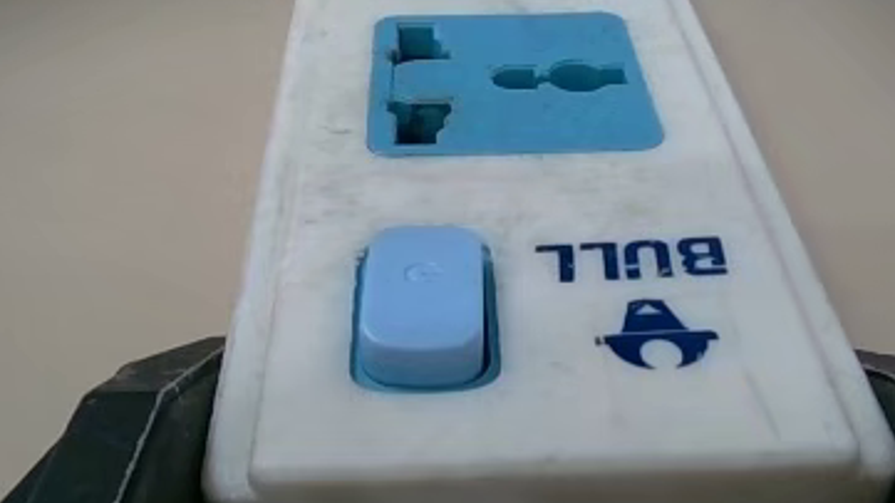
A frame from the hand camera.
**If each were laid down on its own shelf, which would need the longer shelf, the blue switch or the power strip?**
The power strip

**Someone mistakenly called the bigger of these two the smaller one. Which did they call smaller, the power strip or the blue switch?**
The power strip

